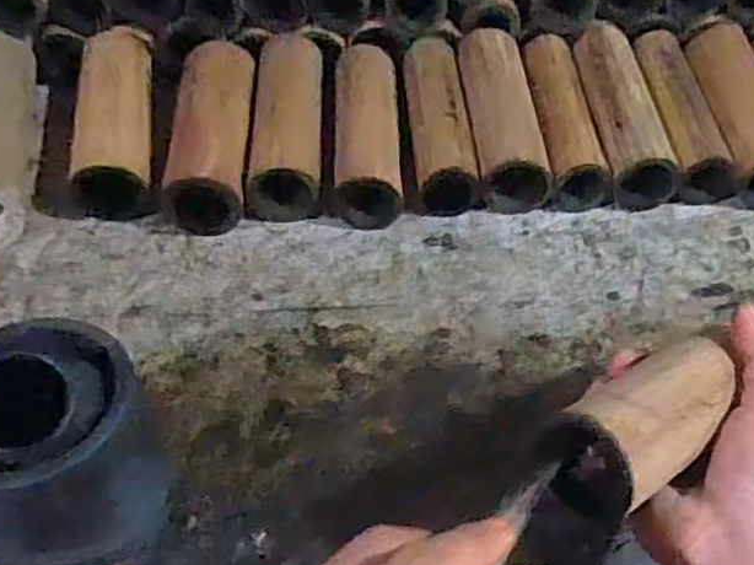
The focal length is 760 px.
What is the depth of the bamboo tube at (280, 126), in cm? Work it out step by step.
Opposite edges: (296, 32), (279, 222)
True size ≈ 16.0 cm
Size in the image = √((296 - 279)² + (222 - 32)²) = 191 px
Distance = focal length · true size / size in the image = 760 · 16.0 / 191 = 63.7 cm
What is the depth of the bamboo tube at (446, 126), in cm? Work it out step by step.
Opposite edges: (430, 37), (452, 215)
True size ≈ 14.8 cm
Size in the image = √((452 - 430)² + (215 - 37)²) = 179 px
Distance = focal length · true size / size in the image = 760 · 14.8 / 179 = 62.8 cm
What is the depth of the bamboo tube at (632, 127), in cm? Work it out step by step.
Opposite edges: (599, 22), (654, 206)
True size ≈ 16.2 cm
Size in the image = √((654 - 599)² + (206 - 22)²) = 192 px
Distance = focal length · true size / size in the image = 760 · 16.2 / 192 = 64.1 cm
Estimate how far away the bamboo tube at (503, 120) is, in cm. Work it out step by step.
Opposite edges: (488, 28), (522, 211)
True size ≈ 15.7 cm
Size in the image = √((522 - 488)² + (211 - 28)²) = 186 px
Distance = focal length · true size / size in the image = 760 · 15.7 / 186 = 64.2 cm
